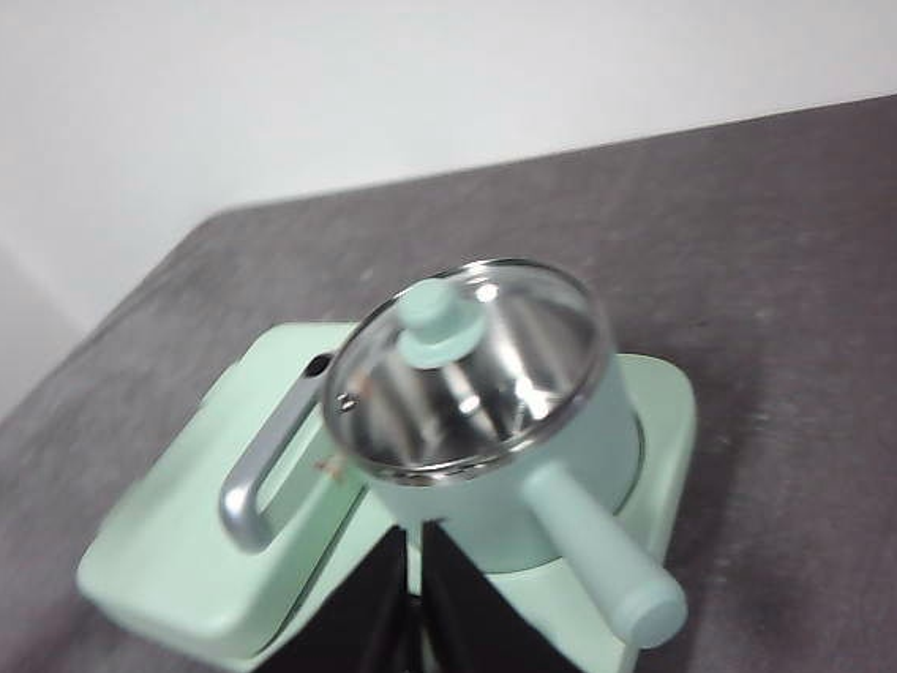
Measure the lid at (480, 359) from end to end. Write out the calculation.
Physical size ≈ 14.7 cm
Edge pixels: (340, 446), (589, 293)
Apparent size = √((589 − 340)² + (446 − 293)²) = 292 px
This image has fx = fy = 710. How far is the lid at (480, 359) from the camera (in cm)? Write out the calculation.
Distance = focal length × physical size / apparent size = 710 × 14.7 / 292 = 35.7 cm
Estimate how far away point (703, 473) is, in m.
0.43
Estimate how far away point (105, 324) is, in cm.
96.7
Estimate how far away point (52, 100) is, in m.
1.06
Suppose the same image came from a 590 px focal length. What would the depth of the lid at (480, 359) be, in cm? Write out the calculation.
Distance = focal length × physical size / apparent size = 590 × 14.7 / 292 = 29.7 cm
